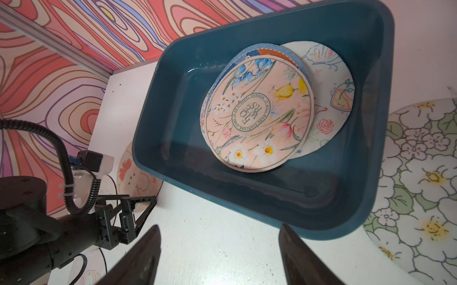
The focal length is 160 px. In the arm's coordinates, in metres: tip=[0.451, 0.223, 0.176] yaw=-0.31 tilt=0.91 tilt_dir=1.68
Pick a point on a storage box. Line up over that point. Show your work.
Storage box: at (172, 138)
Where the gripper would land: (261, 220)
Offset right in the image ≈ -0.201 m
Offset up in the image ≈ 0.140 m
Image right, in the arm's axes = (cos(yaw), sin(yaw)) = (cos(-0.31), sin(-0.31)) = (0.952, -0.305)
Image up, in the arm's axes = (-sin(yaw), cos(yaw)) = (0.305, 0.952)
Move = offset right × image right + offset up × image up = -0.201 × (0.952, -0.305) + 0.140 × (0.305, 0.952) = (-0.149, 0.195) m
Target = tip + move = (0.451, 0.223) + (-0.149, 0.195) = (0.302, 0.418) m
Distance to move = √((-0.149)² + 0.195²) = 0.245 m
Lined up before moving (within 0.02 m)? 0.245 ≥ 0.02, so no
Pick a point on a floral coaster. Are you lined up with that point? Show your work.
Floral coaster: at (257, 113)
Where the gripper would land: (261, 220)
Offset right in the image ≈ -0.005 m
Offset up in the image ≈ 0.138 m
Image right, in the arm's axes = (cos(yaw), sin(yaw)) = (cos(-0.31), sin(-0.31)) = (0.952, -0.305)
Image up, in the arm's axes = (-sin(yaw), cos(yaw)) = (0.305, 0.952)
Move = offset right × image right + offset up × image up = -0.005 × (0.952, -0.305) + 0.138 × (0.305, 0.952) = (0.037, 0.133) m
Target = tip + move = (0.451, 0.223) + (0.037, 0.133) = (0.488, 0.356) m
Distance to move = √(0.037² + 0.133²) = 0.138 m
Lined up (within 0.02 m)? 0.138 ≥ 0.02, so no
